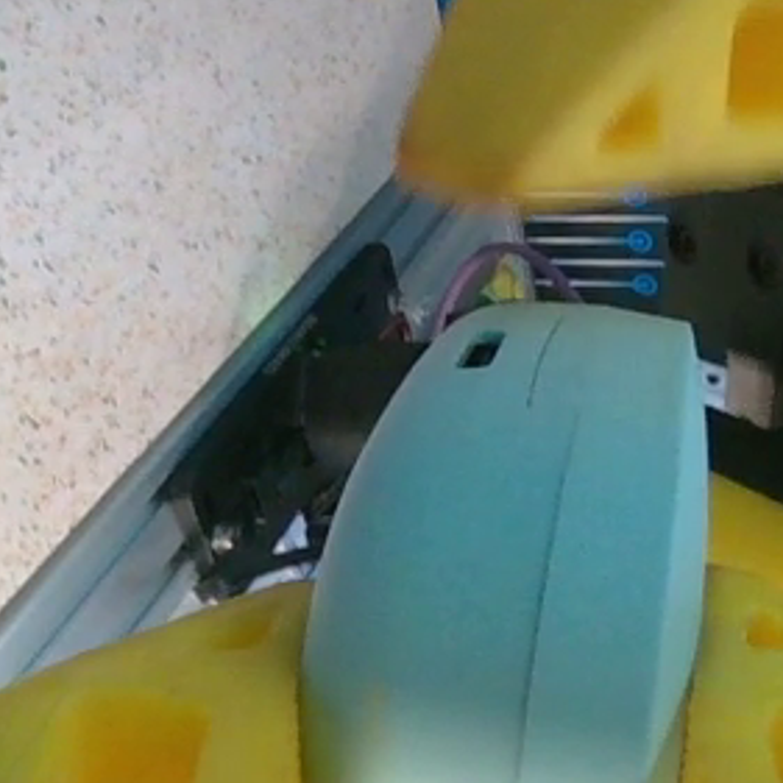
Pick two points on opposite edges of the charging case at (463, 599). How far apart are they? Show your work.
Actual span ~ 2.5 cm
Opposite edges: (318, 573), (696, 642)
Span in pixels = sqrt((696 - 318)**2 + (642 - 573)**2) = 384 px
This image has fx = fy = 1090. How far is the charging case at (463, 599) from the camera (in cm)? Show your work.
Depth = focal length * actual span / span in pixels = 1090 * 2.5 / 384 = 7.1 cm
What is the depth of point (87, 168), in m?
0.38
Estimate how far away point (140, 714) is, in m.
0.07
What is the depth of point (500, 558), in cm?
6.9
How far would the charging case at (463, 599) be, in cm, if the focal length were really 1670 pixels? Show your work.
Depth = focal length * actual span / span in pixels = 1670 * 2.5 / 384 = 10.9 cm
